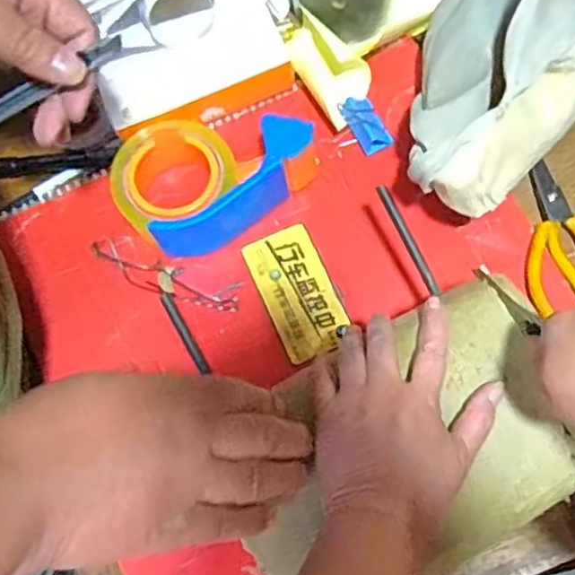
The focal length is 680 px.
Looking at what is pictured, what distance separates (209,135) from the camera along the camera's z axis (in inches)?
22.12

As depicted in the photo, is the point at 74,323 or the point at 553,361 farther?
the point at 74,323

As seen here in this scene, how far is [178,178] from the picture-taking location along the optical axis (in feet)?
1.98

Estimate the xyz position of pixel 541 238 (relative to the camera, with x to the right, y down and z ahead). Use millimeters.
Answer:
(213, -42, 556)

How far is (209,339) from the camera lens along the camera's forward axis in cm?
56.7

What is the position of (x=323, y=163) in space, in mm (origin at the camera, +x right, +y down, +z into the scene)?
(32, -108, 601)

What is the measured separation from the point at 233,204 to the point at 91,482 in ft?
0.98

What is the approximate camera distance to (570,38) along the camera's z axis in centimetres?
50.8

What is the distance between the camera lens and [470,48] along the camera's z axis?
544mm

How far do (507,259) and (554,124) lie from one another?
0.12 m

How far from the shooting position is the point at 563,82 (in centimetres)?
51.1

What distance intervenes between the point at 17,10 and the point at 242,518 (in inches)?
12.23

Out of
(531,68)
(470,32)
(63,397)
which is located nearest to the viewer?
(63,397)

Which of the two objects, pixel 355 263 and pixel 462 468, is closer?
pixel 462 468

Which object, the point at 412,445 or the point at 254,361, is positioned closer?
the point at 412,445

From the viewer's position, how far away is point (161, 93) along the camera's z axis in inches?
23.26

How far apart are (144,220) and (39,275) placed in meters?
0.11

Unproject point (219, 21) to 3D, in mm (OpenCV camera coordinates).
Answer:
(-56, -222, 588)

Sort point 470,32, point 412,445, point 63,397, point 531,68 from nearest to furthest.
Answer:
point 63,397, point 412,445, point 531,68, point 470,32

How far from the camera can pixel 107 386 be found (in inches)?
13.36

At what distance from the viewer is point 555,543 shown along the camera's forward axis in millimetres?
483

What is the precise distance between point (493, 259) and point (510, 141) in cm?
10.5

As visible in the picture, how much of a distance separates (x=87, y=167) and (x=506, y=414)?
42.8 cm
